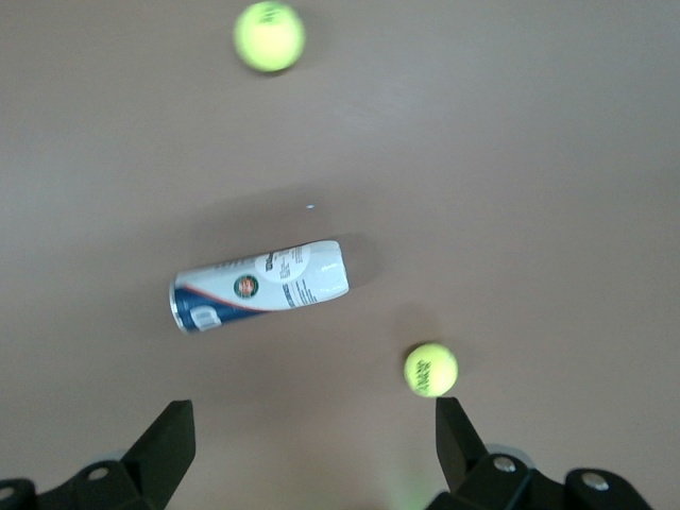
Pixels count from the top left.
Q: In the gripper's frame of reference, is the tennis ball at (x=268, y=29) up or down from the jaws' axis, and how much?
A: You'd move 0.265 metres up.
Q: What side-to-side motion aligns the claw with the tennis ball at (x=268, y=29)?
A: 0.064 metres left, more or less.
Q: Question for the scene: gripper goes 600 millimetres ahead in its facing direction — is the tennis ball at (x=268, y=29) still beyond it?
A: No.
